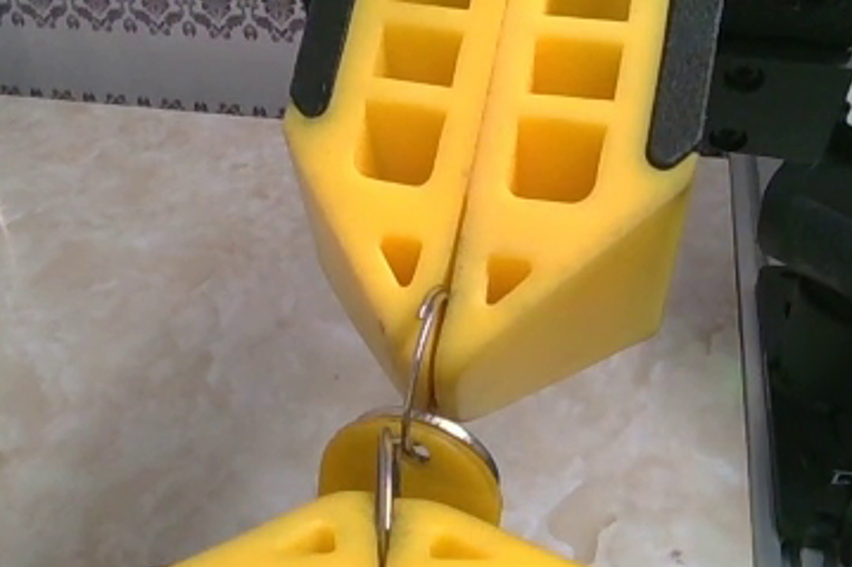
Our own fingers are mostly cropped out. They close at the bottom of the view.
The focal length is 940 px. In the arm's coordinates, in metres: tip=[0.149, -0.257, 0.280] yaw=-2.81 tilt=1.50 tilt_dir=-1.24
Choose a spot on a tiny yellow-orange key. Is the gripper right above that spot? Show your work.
Tiny yellow-orange key: at (428, 459)
Spot straight below the gripper: below the picture
Error right in the picture ≈ 0.005 m
Error up in the picture ≈ 0.011 m
Picture right, in the arm's axes = (cos(yaw), sin(yaw)) = (cos(-2.81), sin(-2.81)) = (-0.946, -0.326)
Picture up, in the arm's axes = (-sin(yaw), cos(yaw)) = (0.326, -0.946)
Move = error right × picture right + error up × picture up = 0.005 × (-0.946, -0.326) + 0.011 × (0.326, -0.946) = (-0.001, -0.012) m
New position = tip + move = (0.149, -0.257) + (-0.001, -0.012) = (0.148, -0.269) m
Distance to move = √((-0.001)² + (-0.012)²) = 0.012 m
Lined up (within 0.02 m)? 0.012 < 0.02, so yes
